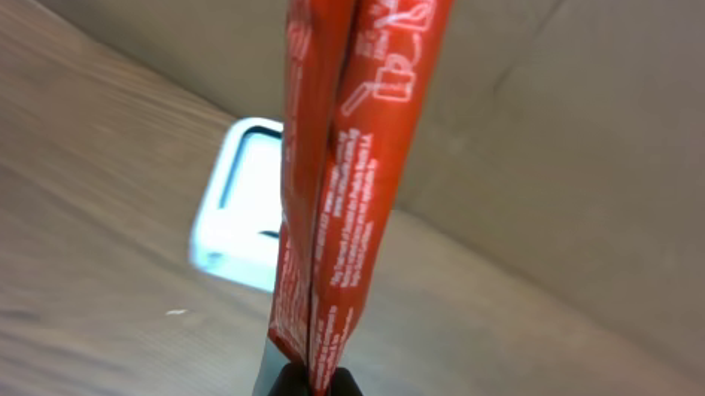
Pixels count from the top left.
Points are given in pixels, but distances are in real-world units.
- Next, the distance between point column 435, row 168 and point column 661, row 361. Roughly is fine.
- Taking depth into account, point column 435, row 168 and point column 661, row 361 are 295 millimetres apart.
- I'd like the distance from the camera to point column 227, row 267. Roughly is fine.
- The distance between the lens and point column 227, row 267 is 384 millimetres.
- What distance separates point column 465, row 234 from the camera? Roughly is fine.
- Point column 465, row 234 sits 470 millimetres from the camera.
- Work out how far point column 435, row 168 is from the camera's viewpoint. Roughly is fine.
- The z-distance from the camera to point column 435, row 168 is 421 millimetres.
